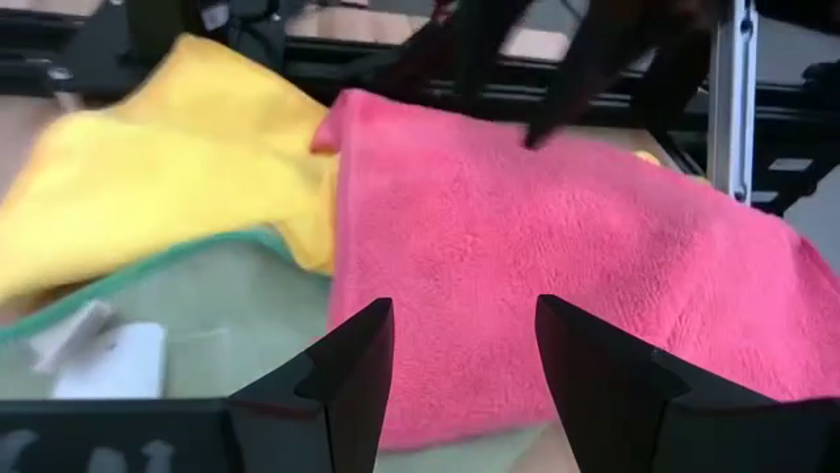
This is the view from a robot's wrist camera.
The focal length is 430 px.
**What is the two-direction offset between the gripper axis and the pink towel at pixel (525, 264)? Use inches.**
1.5 in to the right and 1.0 in down

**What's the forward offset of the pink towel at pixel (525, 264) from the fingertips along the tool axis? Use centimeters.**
approx. 9.2 cm

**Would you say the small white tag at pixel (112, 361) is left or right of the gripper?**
left

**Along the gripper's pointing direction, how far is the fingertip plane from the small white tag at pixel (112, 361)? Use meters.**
approx. 0.027 m

